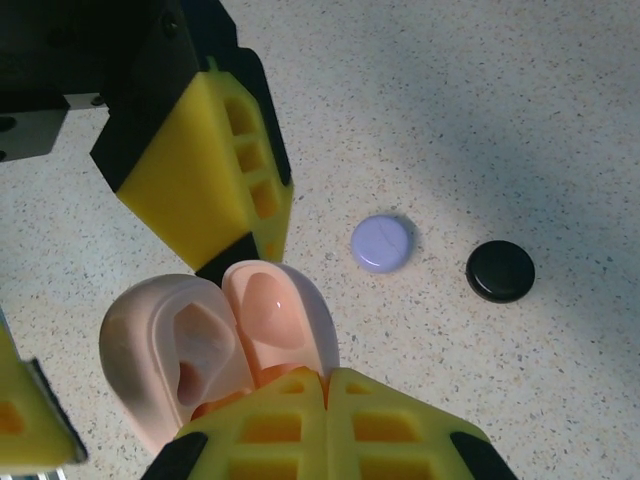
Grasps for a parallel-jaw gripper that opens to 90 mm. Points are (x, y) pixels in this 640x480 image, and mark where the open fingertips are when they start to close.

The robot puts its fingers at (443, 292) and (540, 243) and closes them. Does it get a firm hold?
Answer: Yes

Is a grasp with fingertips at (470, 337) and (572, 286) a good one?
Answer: No

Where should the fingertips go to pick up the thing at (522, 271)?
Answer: [[460, 246], [535, 305]]

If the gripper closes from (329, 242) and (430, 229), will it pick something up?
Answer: Yes

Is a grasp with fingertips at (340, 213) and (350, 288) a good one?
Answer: No

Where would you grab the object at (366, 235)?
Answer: [[339, 251], [423, 244]]

